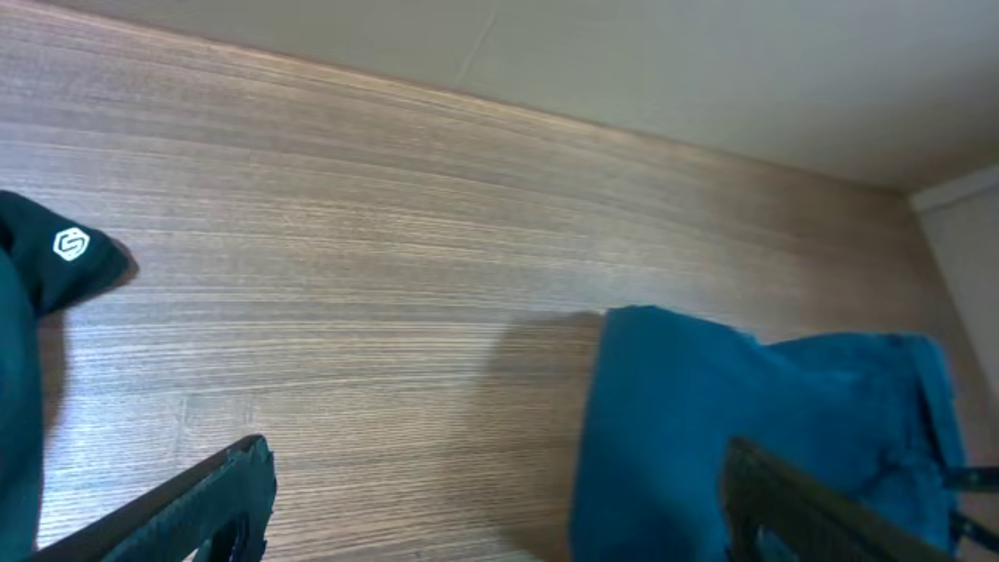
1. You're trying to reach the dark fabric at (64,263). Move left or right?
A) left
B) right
A
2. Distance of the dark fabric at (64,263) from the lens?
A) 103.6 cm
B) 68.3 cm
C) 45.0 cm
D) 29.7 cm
D
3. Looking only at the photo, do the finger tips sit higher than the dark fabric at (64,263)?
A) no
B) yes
A
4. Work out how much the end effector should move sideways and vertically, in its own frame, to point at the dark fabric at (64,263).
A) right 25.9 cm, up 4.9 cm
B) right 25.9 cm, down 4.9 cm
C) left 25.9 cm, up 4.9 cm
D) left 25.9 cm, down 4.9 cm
D
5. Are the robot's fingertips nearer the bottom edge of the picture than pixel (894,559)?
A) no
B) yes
A
